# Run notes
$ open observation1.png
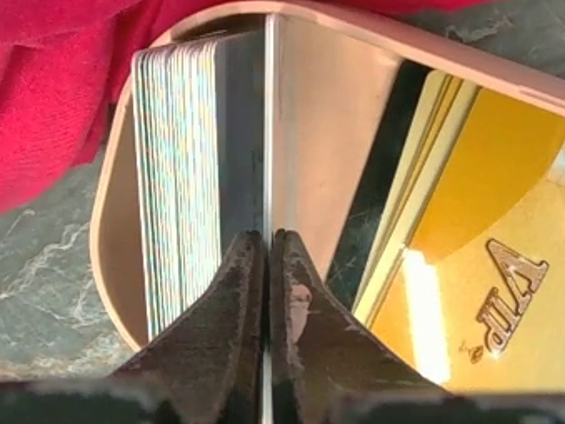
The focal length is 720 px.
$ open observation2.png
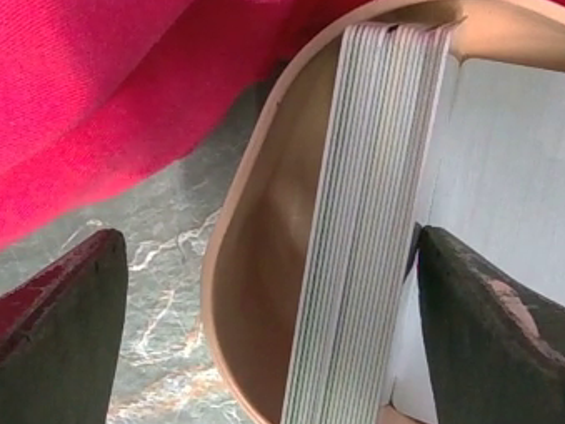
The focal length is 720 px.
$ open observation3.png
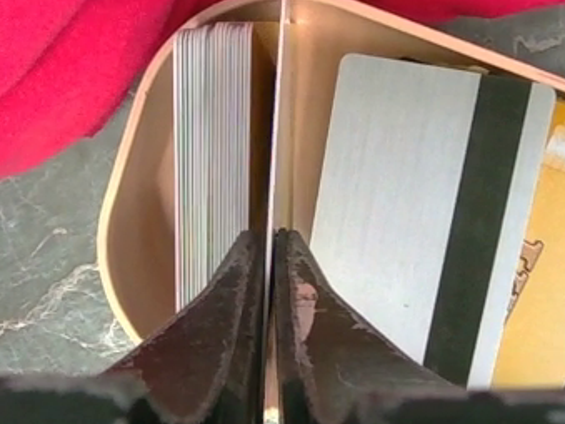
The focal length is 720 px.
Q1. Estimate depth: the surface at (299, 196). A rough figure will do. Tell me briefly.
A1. Estimated at 0.20 meters.

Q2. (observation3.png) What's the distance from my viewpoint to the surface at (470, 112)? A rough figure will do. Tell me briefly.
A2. Depth: 0.18 meters.

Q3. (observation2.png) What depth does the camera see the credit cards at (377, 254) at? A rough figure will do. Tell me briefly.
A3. I'd say 0.13 meters.

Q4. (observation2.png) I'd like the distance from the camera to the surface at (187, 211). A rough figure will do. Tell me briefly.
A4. Maybe 0.19 meters.

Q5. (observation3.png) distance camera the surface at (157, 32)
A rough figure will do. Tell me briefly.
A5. 0.18 meters or so.

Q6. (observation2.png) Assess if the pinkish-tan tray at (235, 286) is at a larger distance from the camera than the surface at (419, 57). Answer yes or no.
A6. yes

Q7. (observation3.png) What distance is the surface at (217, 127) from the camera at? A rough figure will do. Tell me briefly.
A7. The surface at (217, 127) sits about 0.17 meters away.

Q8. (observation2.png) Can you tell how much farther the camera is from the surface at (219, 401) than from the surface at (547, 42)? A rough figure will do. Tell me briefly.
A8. Something like 0.07 meters.

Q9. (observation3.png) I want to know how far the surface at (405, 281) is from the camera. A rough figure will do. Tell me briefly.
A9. 0.19 meters.

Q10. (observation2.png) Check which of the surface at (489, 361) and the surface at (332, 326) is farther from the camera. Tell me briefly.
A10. I think the surface at (332, 326).

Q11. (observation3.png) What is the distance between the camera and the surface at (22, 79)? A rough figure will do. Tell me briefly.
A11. 0.17 meters from the camera.

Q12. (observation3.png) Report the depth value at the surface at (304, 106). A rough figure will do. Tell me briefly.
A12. About 0.19 meters.

